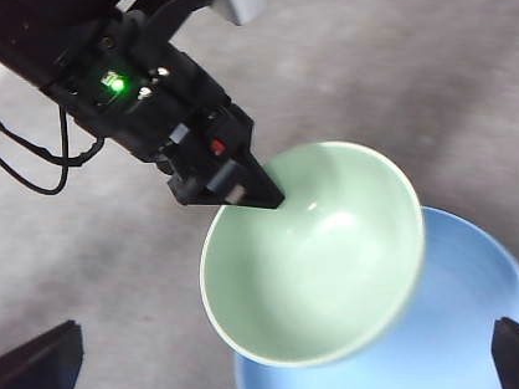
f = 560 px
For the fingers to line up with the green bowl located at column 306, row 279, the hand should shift 0.012 meters to the right.
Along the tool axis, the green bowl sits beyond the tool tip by 0.217 meters.
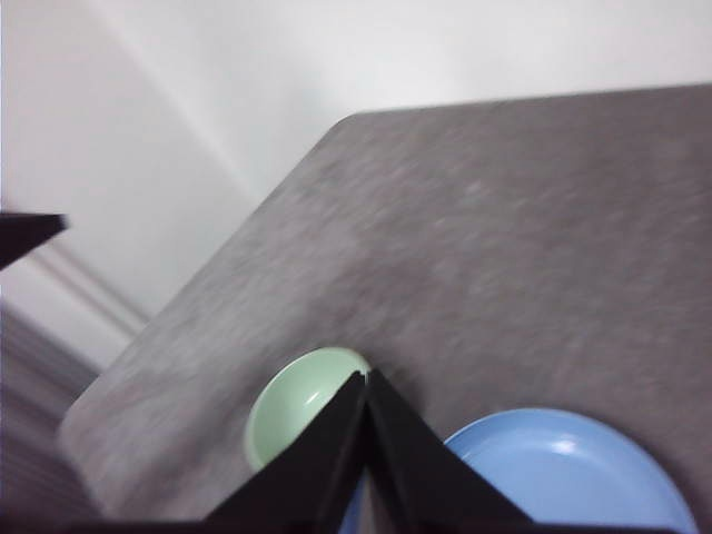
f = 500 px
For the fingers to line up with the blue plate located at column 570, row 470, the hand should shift 0.155 meters to the right.
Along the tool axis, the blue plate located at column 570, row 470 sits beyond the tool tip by 0.196 meters.
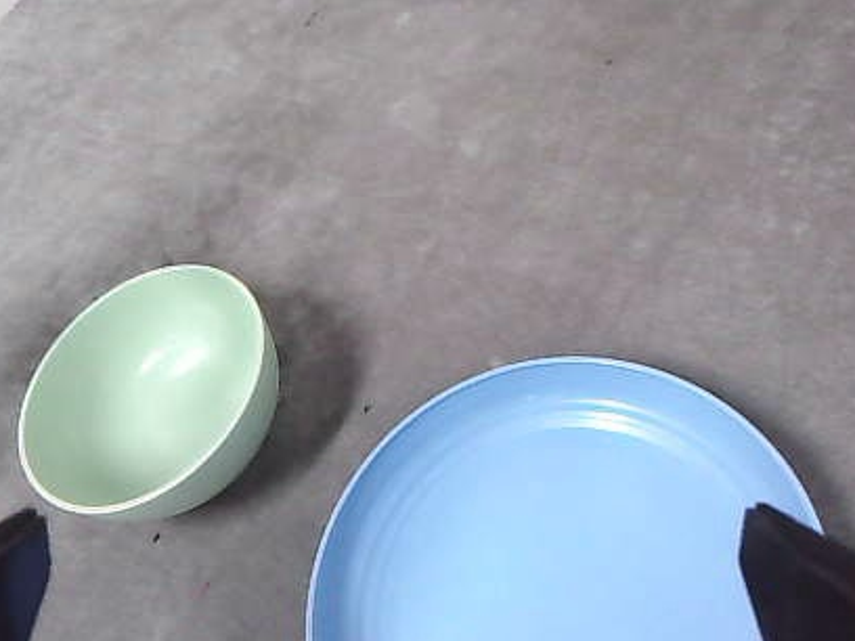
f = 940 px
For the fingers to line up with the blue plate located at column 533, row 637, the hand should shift 0.054 meters to the right.
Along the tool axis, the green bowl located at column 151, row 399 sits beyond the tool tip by 0.364 meters.
